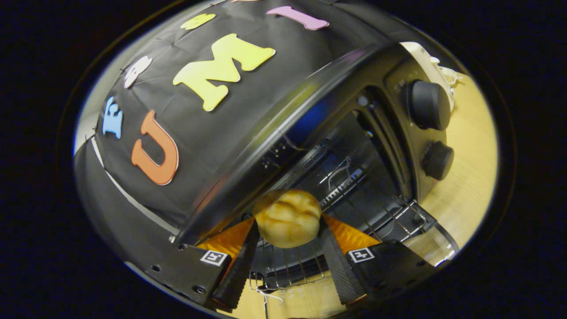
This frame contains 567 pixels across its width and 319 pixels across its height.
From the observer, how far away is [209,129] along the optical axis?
40.4 cm

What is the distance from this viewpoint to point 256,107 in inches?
15.50

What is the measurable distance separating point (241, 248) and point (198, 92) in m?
0.533

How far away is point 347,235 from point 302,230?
4.1cm

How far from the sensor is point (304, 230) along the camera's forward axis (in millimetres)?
118

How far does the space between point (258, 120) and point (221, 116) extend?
0.121m

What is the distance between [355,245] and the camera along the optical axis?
0.081 m

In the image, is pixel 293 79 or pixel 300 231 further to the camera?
pixel 293 79

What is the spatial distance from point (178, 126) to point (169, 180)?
249 mm

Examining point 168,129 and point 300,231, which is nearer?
point 300,231

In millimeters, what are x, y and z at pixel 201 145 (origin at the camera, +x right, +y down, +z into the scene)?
(-283, -75, 415)

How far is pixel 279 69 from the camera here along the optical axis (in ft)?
1.187

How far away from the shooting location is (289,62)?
0.354 metres

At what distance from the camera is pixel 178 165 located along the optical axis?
0.427m

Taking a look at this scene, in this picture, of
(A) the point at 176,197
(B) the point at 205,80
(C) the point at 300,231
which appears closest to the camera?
(C) the point at 300,231

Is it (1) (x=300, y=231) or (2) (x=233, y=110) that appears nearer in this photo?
(1) (x=300, y=231)

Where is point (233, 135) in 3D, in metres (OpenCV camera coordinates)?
(-0.164, -0.104, 0.413)

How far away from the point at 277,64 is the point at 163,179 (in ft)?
2.148

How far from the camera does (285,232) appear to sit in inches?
4.56

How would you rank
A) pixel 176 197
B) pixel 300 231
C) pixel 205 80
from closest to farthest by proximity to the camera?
pixel 300 231, pixel 205 80, pixel 176 197

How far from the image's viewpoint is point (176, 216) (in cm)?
50.5

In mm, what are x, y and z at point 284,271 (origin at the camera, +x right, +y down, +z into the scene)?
(-5, 189, 167)

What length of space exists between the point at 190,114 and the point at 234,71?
0.223 metres
